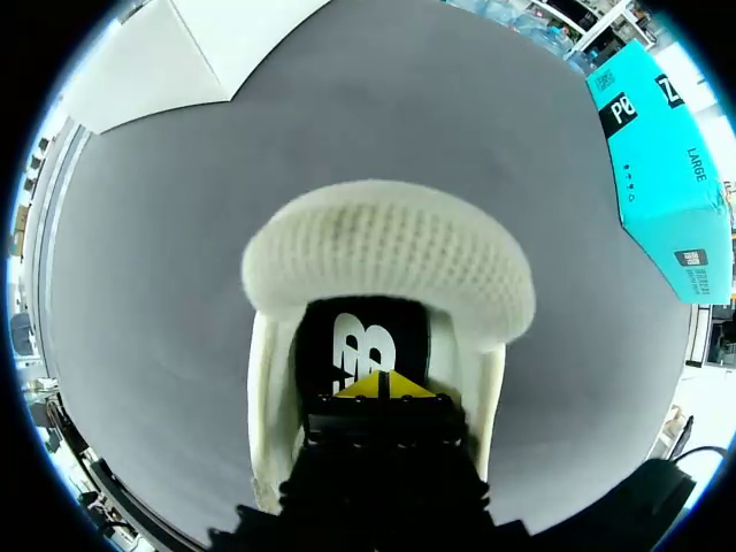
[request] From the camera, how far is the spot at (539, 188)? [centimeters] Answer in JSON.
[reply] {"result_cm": 15.3}
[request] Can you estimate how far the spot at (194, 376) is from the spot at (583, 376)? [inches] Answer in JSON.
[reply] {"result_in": 12.8}
